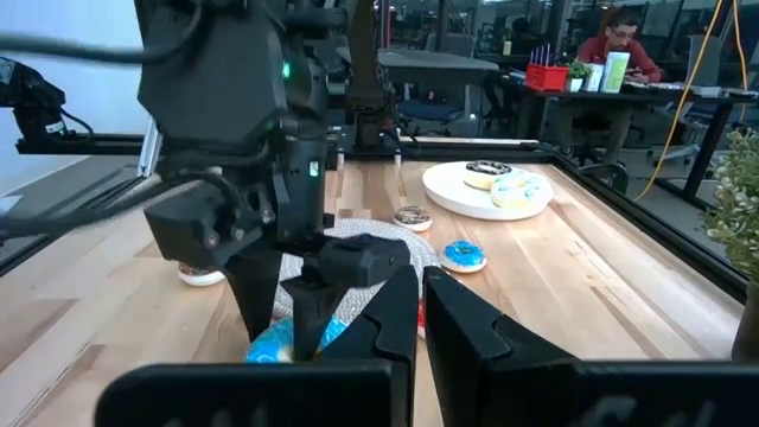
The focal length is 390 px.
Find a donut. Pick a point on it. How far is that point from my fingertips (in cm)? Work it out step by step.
Where the fingertips would meet: at (424, 280), depth ≈ 10.9 cm
Donut: at (463, 255), depth ≈ 41.1 cm
Forward = object depth - fingertip depth = 41.1 - 10.9 = 30.2 cm
Right of the fingertips ≈ 7.1 cm
Down from the fingertips ≈ 2.4 cm
Straight-line distance = sqrt(forward^2 + right^2 + down^2) = sqrt(30.2^2 + 7.1^2 + 2.4^2) = 31.1 cm
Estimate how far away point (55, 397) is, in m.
0.258
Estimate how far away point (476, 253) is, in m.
0.415
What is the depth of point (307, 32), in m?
0.204
